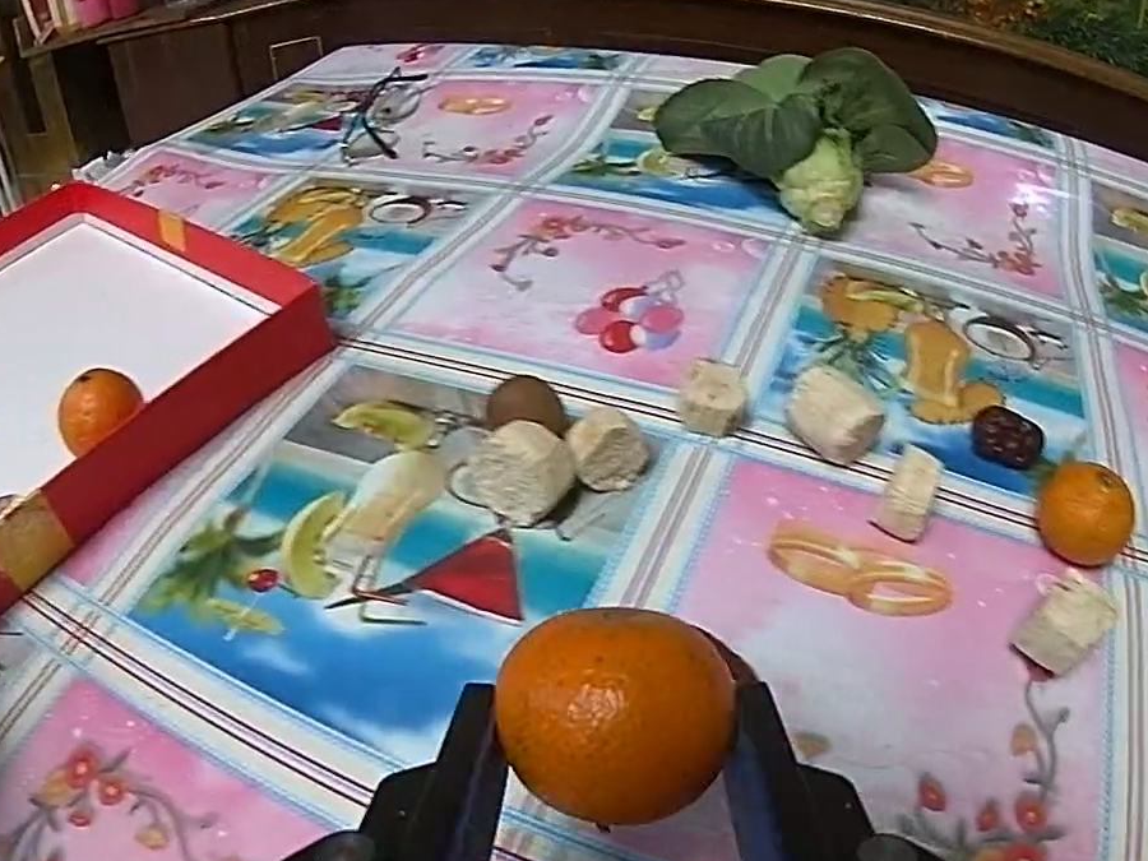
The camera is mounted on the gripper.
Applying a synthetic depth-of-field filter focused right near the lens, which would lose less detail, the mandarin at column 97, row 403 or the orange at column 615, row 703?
The orange
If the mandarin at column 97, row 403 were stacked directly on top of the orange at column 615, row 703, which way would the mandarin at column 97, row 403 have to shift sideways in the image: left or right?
Right
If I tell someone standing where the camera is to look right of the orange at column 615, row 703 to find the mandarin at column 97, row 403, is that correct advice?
No
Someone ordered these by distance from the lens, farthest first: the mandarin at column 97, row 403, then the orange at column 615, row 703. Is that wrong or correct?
Correct
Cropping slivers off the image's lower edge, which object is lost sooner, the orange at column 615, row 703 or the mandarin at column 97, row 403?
The orange
